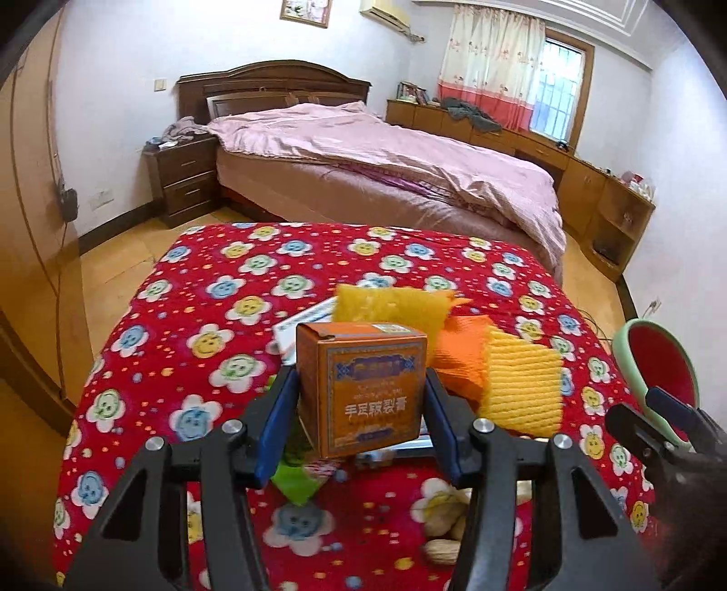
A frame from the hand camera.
Q: camera distance: the spot at x=316, y=505 less than the spot at x=444, y=99? (Y/N)
A: Y.
Q: The spot at x=501, y=96 is how far from the camera in centimeters? Number only.
A: 228
Q: Work out how far the spot at x=501, y=316 is from the camera's viewpoint. Give it in centimeters. Number only.
A: 28
